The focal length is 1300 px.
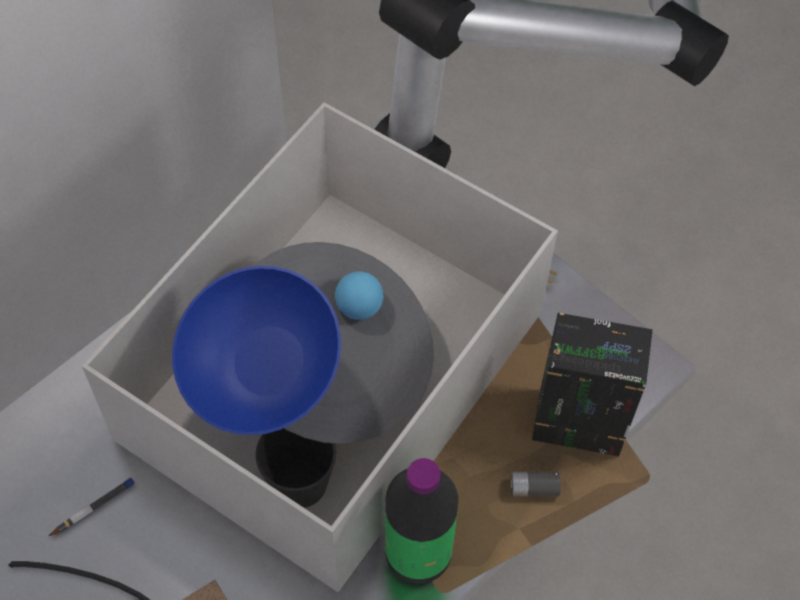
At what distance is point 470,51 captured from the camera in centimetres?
271.8

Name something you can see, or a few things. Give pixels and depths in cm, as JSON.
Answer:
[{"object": "box", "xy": [592, 383], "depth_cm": 127.7}, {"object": "bowl", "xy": [256, 350], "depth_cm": 131.5}]

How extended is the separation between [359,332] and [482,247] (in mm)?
176

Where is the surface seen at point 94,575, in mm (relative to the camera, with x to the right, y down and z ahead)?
(-311, 281, 1323)

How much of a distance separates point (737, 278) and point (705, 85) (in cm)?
46.8

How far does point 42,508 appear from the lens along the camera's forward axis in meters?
1.366

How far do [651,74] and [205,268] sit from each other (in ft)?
5.122

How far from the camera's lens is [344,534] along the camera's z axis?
1221 mm

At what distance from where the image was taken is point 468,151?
258.3cm

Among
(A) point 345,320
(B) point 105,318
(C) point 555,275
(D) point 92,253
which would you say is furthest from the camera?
(B) point 105,318

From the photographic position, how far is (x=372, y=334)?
139.7 centimetres

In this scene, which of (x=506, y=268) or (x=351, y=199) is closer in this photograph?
(x=506, y=268)

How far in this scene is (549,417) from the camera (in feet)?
4.453

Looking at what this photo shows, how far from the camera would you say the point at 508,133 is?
2.608 m

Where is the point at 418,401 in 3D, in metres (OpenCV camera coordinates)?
(0.020, 0.107, 1.371)

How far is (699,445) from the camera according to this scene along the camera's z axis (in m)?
2.260

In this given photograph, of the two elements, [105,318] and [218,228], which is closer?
[218,228]

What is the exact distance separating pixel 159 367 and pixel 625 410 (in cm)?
49.8
